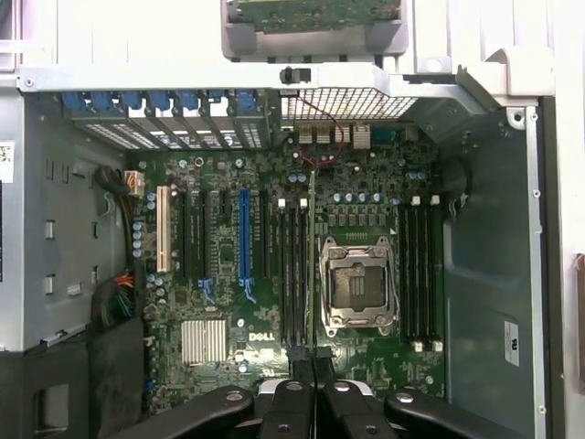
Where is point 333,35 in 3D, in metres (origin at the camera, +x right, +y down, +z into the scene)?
(0.045, -0.205, 0.390)

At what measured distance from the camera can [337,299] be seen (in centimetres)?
37.2

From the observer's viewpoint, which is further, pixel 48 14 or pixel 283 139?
pixel 48 14

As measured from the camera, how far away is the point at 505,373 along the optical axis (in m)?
0.27

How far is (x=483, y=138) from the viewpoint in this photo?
0.951ft

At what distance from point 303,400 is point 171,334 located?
1.026ft

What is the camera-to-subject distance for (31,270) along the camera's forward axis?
9.15 inches

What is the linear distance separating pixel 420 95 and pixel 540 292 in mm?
151

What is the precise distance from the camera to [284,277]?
0.37 meters

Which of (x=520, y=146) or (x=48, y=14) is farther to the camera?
(x=48, y=14)

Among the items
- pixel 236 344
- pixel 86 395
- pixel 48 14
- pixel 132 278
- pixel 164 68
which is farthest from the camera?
pixel 48 14

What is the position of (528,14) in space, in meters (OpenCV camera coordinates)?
(0.272, -0.240, 0.408)

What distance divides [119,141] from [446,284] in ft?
1.16

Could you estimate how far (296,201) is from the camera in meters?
0.36

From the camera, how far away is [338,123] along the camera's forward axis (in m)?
0.34

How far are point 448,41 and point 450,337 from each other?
326 millimetres

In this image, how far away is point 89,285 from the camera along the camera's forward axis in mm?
301

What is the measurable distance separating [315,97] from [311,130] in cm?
7.7

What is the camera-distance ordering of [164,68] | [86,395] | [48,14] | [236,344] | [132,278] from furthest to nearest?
[48,14]
[236,344]
[132,278]
[86,395]
[164,68]

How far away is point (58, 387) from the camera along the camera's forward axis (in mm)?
240

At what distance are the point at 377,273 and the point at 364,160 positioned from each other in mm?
118

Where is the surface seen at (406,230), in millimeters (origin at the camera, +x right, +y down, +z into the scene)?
(120, 7, 377)
